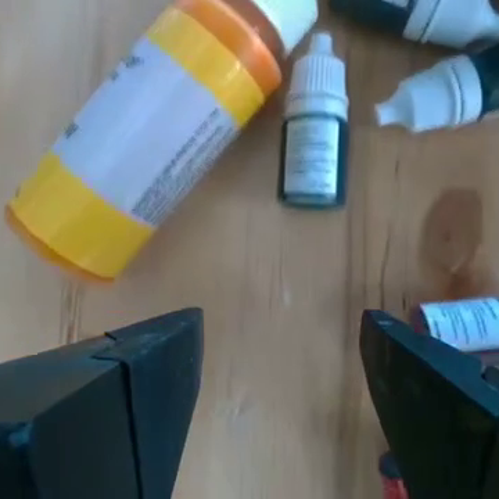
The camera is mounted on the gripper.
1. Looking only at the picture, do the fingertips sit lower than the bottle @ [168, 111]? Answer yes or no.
Yes.
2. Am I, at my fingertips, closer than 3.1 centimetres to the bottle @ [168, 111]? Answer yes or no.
No.
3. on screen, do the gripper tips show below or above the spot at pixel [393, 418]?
Above.
